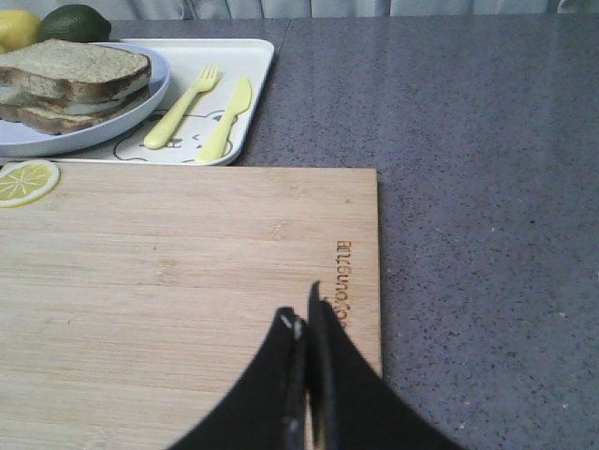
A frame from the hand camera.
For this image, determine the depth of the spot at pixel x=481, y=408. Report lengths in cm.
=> 25.3 centimeters
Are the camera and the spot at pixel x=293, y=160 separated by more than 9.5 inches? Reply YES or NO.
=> YES
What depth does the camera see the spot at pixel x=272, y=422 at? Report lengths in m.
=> 0.067 meters
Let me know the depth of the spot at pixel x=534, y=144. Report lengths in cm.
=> 42.2 centimeters
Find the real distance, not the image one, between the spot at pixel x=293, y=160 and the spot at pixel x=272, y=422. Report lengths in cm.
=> 36.4 centimeters
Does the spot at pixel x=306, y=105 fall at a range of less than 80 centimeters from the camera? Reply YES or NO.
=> YES
